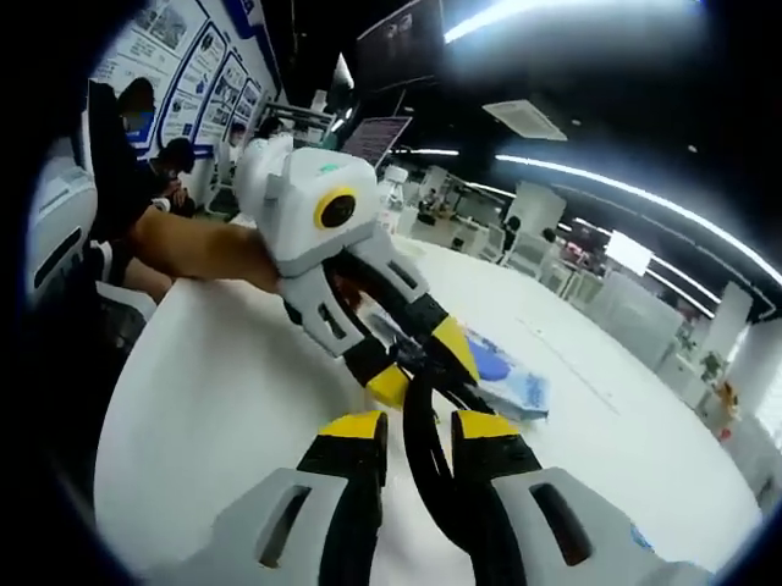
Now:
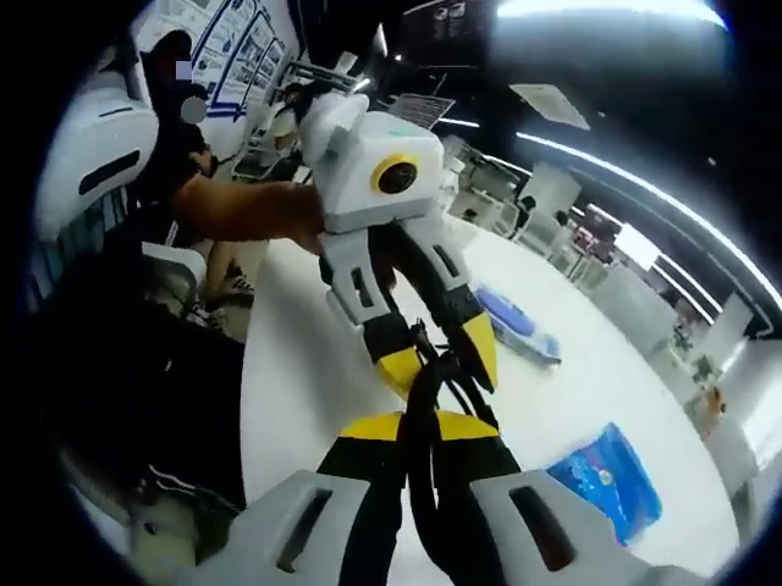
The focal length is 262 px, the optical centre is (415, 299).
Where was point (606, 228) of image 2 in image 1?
[595, 240]
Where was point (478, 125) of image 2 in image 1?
[457, 152]
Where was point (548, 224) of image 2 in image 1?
[535, 243]
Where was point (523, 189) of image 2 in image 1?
[508, 212]
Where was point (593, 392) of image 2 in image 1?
[598, 437]
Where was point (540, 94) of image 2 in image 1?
[514, 112]
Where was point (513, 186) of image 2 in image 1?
[499, 210]
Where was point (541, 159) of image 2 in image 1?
[523, 179]
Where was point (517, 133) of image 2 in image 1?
[496, 156]
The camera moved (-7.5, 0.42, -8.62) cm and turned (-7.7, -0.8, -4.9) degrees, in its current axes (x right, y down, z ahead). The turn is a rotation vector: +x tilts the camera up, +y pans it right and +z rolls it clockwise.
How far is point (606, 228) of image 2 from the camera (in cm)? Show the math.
In image 1: (595, 240)
Lens distortion: too large to triangulate
Estimated depth ~ 293.8 cm
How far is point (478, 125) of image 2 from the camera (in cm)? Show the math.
In image 1: (457, 152)
Lens distortion: too large to triangulate
Estimated depth ~ 437.2 cm
